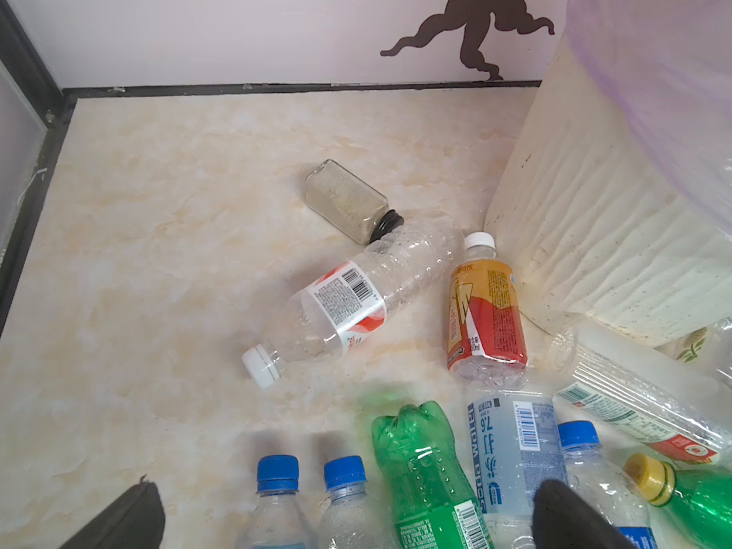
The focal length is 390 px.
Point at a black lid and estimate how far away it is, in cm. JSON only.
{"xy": [389, 222], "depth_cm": 39.2}
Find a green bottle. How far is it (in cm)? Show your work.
Location: (440, 525)
Opposite edges: (400, 541), (482, 519)
Size in pixels = √((482 - 400)² + (541 - 519)²) = 85 px
Real size ≈ 5.5 cm
Depth = focal length · real size / size in pixels = 390 · 5.5 / 85 = 25.2 cm
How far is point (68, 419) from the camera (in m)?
0.322
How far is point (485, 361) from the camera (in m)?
0.314
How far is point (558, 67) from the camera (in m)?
0.280
